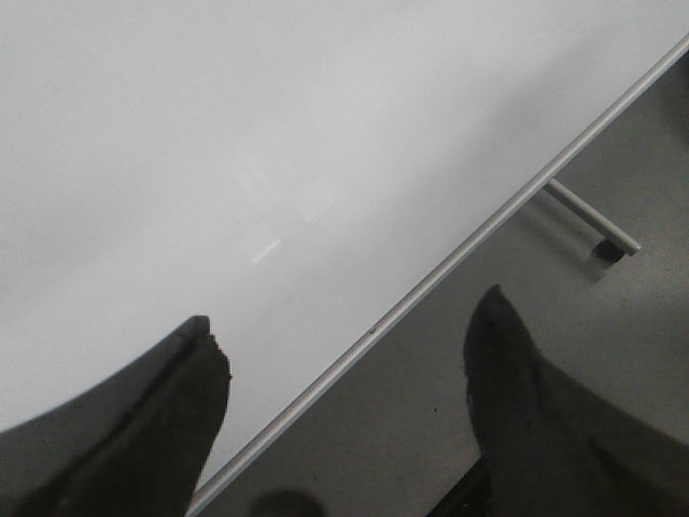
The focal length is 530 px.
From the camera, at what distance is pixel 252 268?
360mm

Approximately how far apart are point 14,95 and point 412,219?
0.285 m

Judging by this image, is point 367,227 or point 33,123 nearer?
point 33,123

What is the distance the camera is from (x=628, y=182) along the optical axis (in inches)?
51.57

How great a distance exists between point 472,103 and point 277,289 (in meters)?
0.213

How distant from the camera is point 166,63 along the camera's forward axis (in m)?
0.284

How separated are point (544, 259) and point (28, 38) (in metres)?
1.162

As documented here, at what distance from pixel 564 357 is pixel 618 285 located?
0.716 ft

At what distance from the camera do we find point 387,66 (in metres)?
0.367

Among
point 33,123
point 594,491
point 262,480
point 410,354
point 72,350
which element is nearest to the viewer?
point 594,491

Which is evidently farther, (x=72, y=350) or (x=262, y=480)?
(x=262, y=480)

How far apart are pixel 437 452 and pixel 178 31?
98.9cm

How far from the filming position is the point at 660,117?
1.392 m

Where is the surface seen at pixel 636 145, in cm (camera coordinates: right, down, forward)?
(74.1, -22.5, 135.5)

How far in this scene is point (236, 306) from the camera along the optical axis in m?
0.363

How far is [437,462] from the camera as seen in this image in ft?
3.460

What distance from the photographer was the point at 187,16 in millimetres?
282

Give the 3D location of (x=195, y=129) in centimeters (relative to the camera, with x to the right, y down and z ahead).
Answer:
(-8.6, -6.0, 30.5)

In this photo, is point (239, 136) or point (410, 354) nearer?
point (239, 136)

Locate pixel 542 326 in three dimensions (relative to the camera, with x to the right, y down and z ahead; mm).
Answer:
(430, 202, 1159)

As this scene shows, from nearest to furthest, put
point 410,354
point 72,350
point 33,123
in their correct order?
point 33,123 < point 72,350 < point 410,354

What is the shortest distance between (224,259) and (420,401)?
33.84 inches

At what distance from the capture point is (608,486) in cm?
6.7
